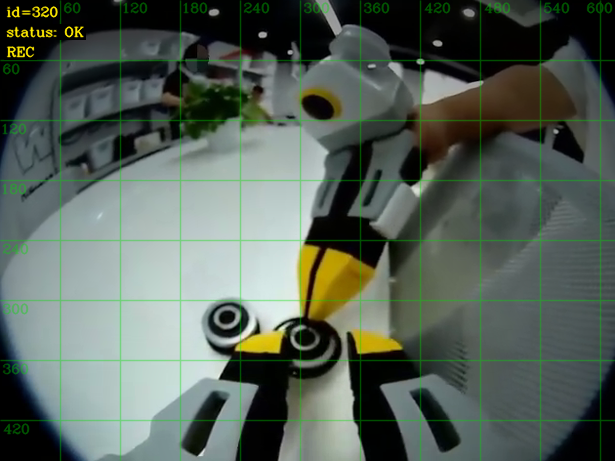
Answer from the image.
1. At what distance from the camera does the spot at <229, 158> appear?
604mm
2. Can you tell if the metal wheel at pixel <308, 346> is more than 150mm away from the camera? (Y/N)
N
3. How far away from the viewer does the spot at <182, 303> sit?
158mm
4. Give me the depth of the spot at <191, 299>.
164mm
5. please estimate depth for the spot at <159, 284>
173mm
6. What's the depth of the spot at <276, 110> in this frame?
4269mm
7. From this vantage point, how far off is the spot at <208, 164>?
562mm
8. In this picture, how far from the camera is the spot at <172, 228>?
263mm
